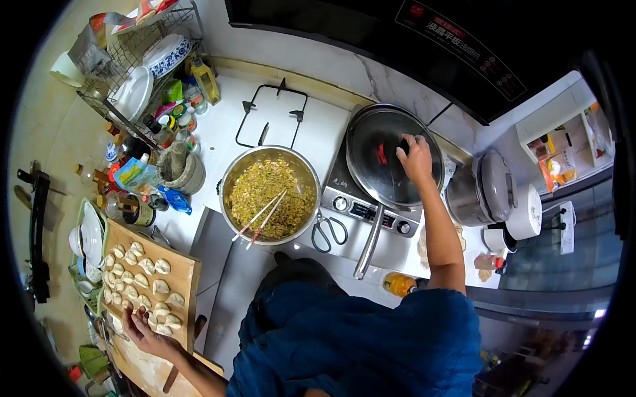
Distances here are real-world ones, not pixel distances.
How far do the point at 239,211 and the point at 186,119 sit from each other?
0.398 meters

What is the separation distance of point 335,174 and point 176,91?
70.1 centimetres

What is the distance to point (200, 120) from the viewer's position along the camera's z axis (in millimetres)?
682

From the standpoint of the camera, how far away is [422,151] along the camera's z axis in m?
0.444

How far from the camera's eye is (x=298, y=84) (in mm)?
717

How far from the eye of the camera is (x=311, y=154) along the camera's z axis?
0.681 meters

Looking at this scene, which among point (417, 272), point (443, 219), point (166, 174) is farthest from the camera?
point (417, 272)

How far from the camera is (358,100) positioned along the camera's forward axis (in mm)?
700

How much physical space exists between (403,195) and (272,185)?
0.396 metres

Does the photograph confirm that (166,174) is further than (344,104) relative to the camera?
No

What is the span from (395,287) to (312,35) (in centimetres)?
143.1

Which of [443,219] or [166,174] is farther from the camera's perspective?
[166,174]

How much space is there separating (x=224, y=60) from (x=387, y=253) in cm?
97.0

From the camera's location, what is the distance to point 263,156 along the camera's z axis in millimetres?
623

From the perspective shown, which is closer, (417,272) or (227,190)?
(227,190)

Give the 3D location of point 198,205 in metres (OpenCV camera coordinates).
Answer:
(-0.406, 0.062, 0.600)

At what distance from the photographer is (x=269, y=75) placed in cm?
70.6

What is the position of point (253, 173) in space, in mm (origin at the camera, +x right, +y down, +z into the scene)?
(-197, -42, 597)

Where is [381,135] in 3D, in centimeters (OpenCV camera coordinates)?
(20.8, -17.4, 64.1)

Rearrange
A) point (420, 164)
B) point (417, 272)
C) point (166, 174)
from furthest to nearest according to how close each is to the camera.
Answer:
point (417, 272)
point (166, 174)
point (420, 164)

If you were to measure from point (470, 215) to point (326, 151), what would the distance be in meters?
0.637

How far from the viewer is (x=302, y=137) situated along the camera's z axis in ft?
2.293

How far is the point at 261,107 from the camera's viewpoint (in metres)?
0.702
